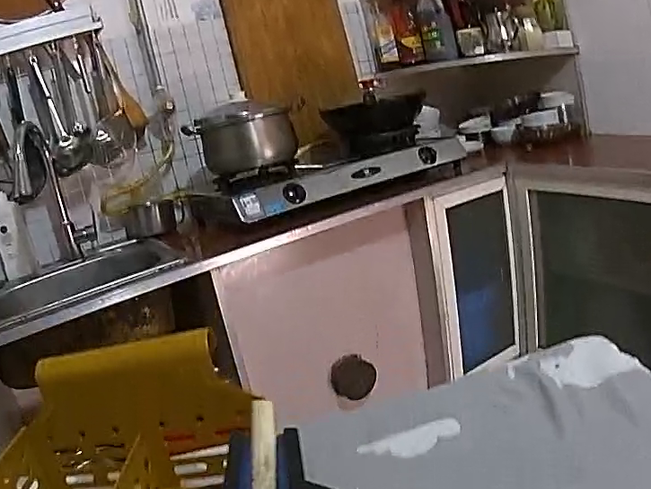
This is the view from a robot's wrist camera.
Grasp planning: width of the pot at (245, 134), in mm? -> 233 millimetres.
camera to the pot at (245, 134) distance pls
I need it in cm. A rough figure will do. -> 130 centimetres.
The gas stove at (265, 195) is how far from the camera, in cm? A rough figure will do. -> 123 centimetres.
